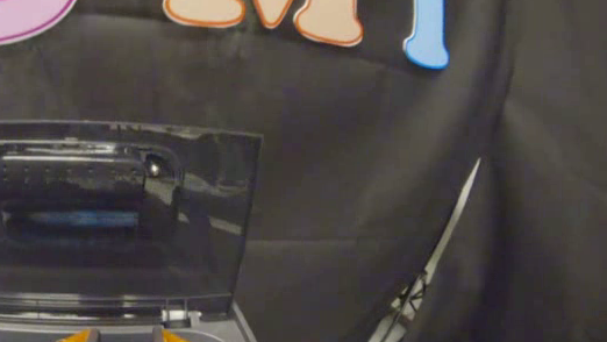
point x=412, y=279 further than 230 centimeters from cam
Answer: nope
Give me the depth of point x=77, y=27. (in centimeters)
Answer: approximately 36.4 centimeters
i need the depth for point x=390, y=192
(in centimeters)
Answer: approximately 73.6 centimeters
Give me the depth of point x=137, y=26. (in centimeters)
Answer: approximately 39.9 centimeters
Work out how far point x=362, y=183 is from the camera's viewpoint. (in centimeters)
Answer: approximately 68.9 centimeters
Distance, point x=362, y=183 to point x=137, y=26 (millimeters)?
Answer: approximately 471 millimeters
